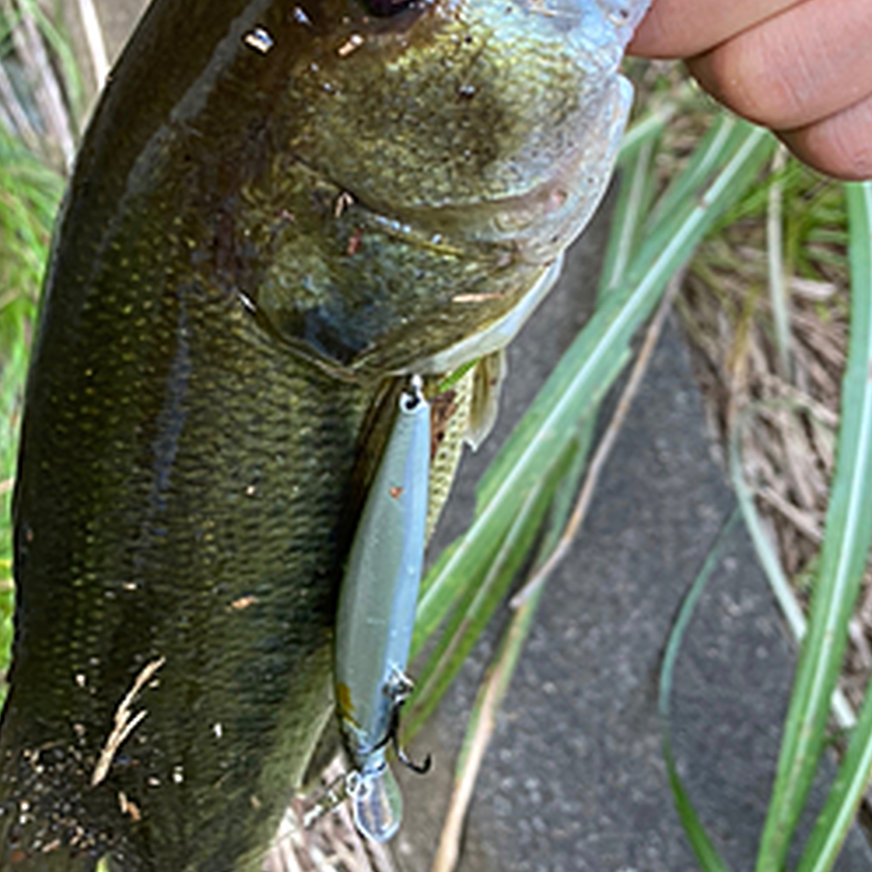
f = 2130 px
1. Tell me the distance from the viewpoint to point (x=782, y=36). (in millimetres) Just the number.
372
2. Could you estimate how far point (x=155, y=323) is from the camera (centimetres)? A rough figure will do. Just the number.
35
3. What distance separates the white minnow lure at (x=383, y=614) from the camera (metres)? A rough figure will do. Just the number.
0.35
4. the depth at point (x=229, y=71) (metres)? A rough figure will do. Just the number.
0.33
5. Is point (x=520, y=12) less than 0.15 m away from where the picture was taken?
No.
